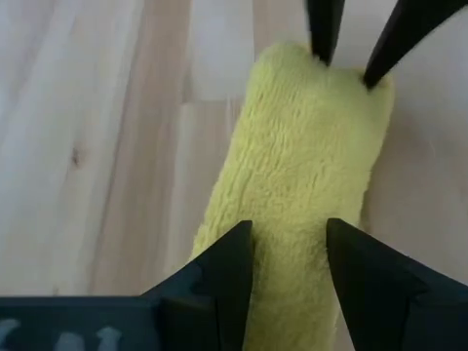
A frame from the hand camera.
(1) the yellow cloth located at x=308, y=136 relative to the jaws, all three axes please
Solution: Right by 0.007 meters, then up by 0.032 meters, then forward by 0.009 meters
